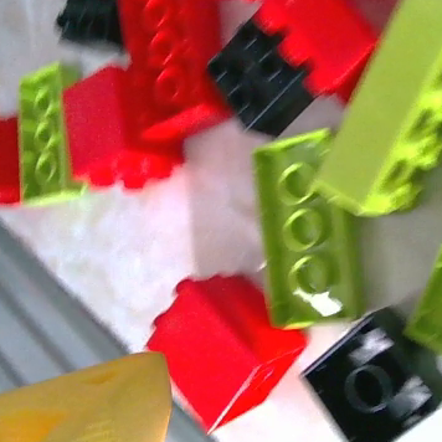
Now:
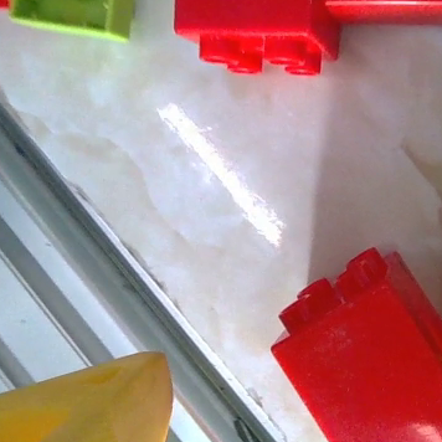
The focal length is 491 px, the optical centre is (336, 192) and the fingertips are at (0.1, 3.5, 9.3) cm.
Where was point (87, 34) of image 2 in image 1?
[63, 198]
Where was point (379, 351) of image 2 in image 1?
[195, 329]
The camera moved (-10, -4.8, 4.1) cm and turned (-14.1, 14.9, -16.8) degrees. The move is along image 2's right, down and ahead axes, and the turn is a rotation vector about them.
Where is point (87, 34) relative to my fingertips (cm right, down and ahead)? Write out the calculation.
In image 1: (63, 198)
Lens distortion: small
Without the rotation = (63, 198) rotated by (14.1, -14.9, 16.8) degrees = (-125, -62)
Parallax in x = -125 - 87 = -212 px
Pixels from centre = -125 - 336 = -461 px
Depth = (focal length × move right - pixels from centre × move ahead) / parallax = (491 × (-10) - (-461) × 4.1) / (-212) = (-4910 - (-1890.1)) / (-212) = -3019.9 / (-212) = 14.2 cm
Right of the camera ≈ -7.3 cm
Down from the camera ≈ -4.7 cm
From the fingertips = (right, down, depth) - fingertips = (-7.3, -4.7, 14.2) - (0.1, 3.5, 9.3) = (-7.4, -8.2, 4.9) cm
If I closed now, would that point be between the fingertips? no
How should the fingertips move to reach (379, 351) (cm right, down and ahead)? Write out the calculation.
In image 1: (195, 329)
Lens distortion: small
Without the rotation = (195, 329) rotated by (14.1, -14.9, 16.8) degrees = (29, 144)
Parallax in x = 29 - 379 = -350 px
Pixels from centre = 29 - 336 = -307 px
Depth = (focal length × move right - pixels from centre × move ahead) / parallax = (491 × (-10) - (-307) × 4.1) / (-350) = (-4910 - (-1258.7)) / (-350) = -3651.3 / (-350) = 10.4 cm
Right of the camera = (x - centre x) × depth / focal length = (379 - 336) × 10.4 / 491 = 0.9 cm
Down from the camera = (y - centre y) × depth / focal length = (351 - 192) × 10.4 / 491 = 3.4 cm
From the fingertips = (right, down, depth) - fingertips = (0.9, 3.4, 10.4) - (0.1, 3.5, 9.3) = (0.8, -0.1, 1.1) cm
If I closed now, would that point be between the fingertips? maybe
